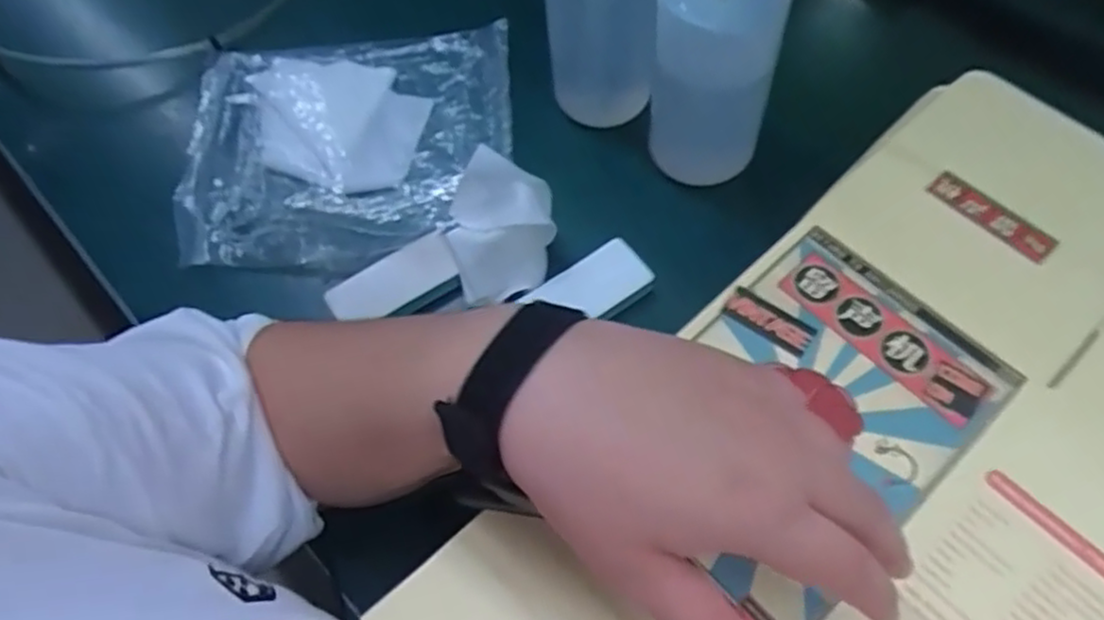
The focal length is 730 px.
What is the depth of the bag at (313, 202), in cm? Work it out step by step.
Edges: (174, 191), (512, 151)
Physical size ≈ 25.6 cm
Size in pixels = √((512 - 174)² + (191 - 151)²) = 340 px
Distance from the camera = focal length · physical size / size in pixels = 730 · 25.6 / 340 = 55.0 cm
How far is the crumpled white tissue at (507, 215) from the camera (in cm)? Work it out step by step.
Edges: (483, 144), (483, 304)
Physical size ≈ 10.4 cm
Size in pixels = 304 - 144 = 160 px
Distance from the camera = focal length · physical size / size in pixels = 730 · 10.4 / 160 = 47.5 cm
